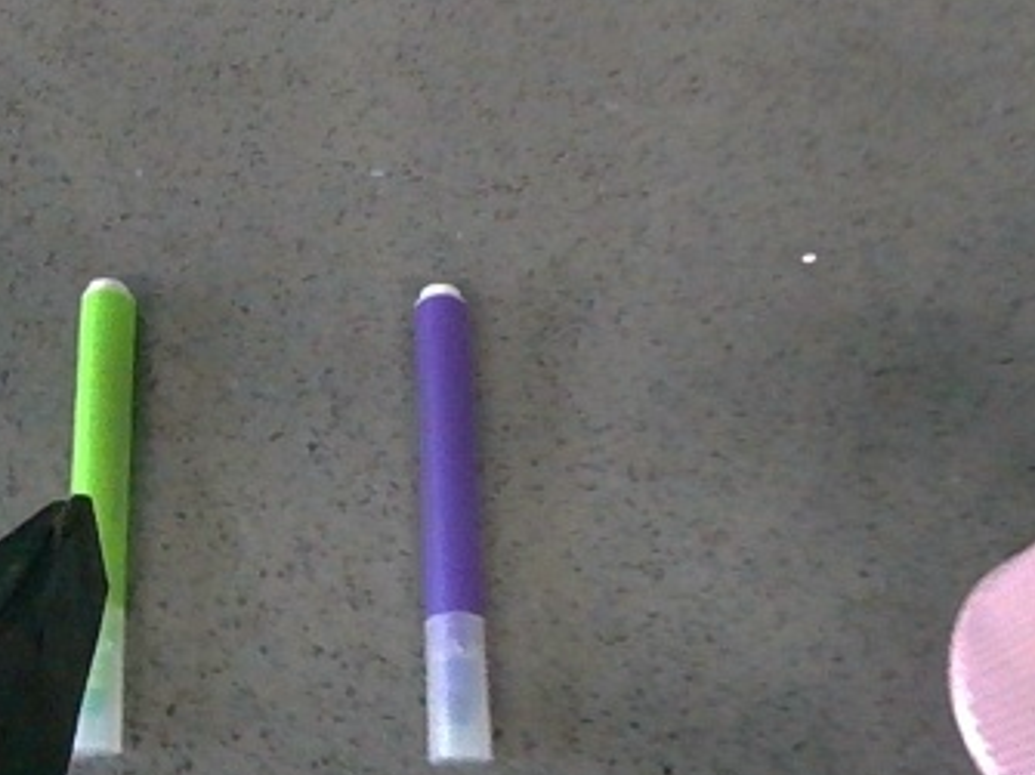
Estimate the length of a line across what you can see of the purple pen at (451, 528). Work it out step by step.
True span ~ 13.1 cm
Edges: (444, 285), (459, 760)
Span in the image = sqrt((459 - 444)**2 + (760 - 285)**2) = 475 px
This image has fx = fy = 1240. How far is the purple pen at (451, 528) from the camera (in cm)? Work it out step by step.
Depth = focal length * true span / span in the image = 1240 * 13.1 / 475 = 34.2 cm
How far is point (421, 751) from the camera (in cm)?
30.7
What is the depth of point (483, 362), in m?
0.364
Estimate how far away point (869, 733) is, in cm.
31.1
